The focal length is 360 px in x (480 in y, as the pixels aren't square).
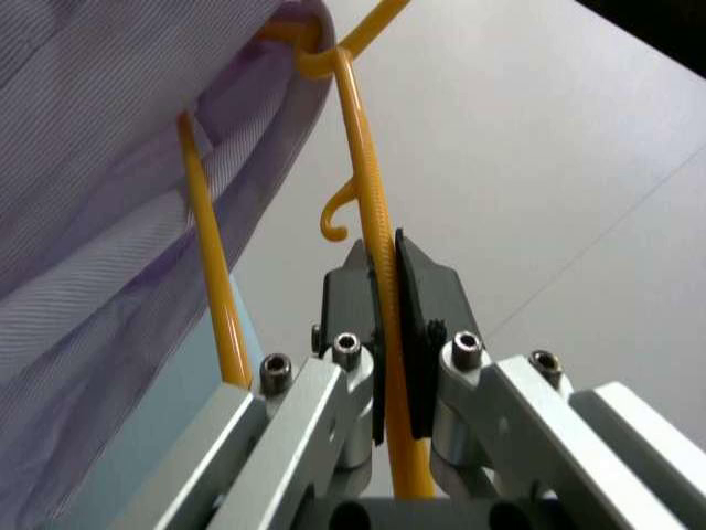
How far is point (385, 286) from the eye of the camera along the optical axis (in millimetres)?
122

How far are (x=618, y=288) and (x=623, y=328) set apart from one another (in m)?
0.069

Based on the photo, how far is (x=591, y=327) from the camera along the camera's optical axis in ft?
2.466

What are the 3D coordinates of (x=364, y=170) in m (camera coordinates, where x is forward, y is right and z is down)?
(0.140, 0.006, -0.028)

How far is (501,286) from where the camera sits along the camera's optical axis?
82.2 cm

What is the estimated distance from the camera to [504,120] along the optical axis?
928 millimetres

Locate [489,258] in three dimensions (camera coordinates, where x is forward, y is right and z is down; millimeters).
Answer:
(846, 330, -15)

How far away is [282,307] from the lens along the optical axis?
81.5cm

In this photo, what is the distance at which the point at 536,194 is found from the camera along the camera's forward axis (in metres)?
0.860

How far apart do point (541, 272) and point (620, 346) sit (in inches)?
7.34

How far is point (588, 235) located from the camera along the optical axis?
0.814 metres

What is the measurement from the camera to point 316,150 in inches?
40.90

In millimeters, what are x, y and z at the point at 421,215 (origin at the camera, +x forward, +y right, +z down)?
(882, 178, -95)

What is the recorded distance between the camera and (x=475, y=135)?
913 millimetres
